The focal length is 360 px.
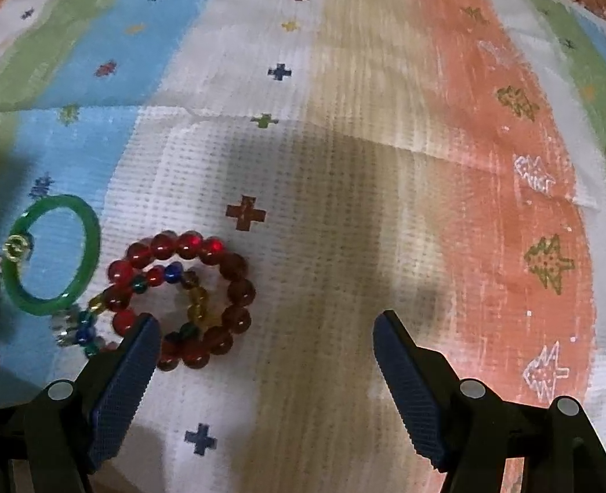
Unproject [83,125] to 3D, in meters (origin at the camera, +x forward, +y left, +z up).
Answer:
(0.201, 0.150, 0.082)

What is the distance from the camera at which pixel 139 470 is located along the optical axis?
0.135m

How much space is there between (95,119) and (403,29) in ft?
0.843

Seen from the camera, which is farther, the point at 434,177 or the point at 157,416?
the point at 434,177

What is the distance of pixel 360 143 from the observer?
203 millimetres

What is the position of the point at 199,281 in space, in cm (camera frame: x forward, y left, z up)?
(17.0, 5.0, -1.7)

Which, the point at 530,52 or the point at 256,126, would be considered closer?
the point at 256,126

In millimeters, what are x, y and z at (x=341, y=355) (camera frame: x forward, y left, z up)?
(162, -18, -51)

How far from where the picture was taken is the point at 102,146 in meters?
0.196

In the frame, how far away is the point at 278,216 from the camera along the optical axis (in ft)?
0.603

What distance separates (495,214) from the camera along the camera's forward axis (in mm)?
195

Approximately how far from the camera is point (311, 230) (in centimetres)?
18.2

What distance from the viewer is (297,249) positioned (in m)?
0.178

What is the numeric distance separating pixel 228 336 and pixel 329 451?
0.072 meters

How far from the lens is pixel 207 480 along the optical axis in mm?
136

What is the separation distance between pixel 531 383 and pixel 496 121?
0.590 ft

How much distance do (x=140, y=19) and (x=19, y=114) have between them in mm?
138

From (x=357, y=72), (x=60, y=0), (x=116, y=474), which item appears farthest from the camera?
(x=60, y=0)

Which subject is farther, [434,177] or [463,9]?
[463,9]

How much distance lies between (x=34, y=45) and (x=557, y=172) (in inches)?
19.11

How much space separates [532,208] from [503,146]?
48 millimetres

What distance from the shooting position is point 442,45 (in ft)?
0.835

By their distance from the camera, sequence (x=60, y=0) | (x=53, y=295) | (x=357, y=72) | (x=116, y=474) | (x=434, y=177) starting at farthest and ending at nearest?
(x=60, y=0)
(x=357, y=72)
(x=434, y=177)
(x=53, y=295)
(x=116, y=474)
